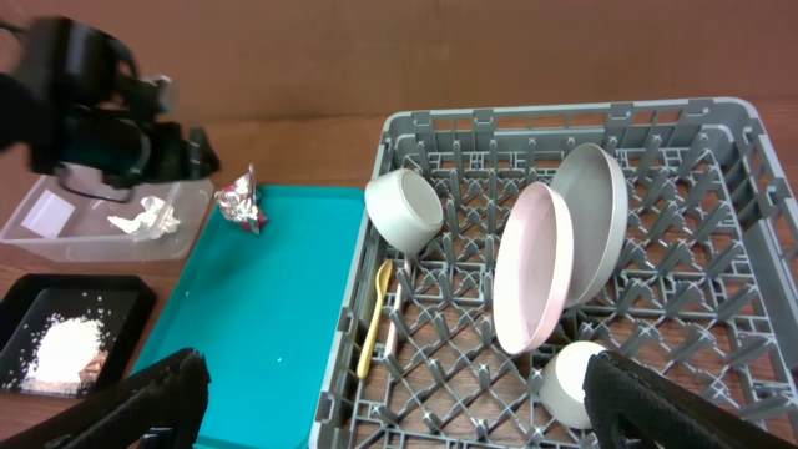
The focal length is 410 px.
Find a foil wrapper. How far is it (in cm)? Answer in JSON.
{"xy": [237, 197], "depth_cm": 69.1}
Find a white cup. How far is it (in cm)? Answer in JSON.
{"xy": [403, 203], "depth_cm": 50.0}
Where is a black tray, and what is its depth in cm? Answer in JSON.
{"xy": [43, 294], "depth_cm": 71.3}
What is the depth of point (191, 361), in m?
0.088
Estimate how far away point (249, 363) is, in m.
0.562
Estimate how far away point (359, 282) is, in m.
0.520
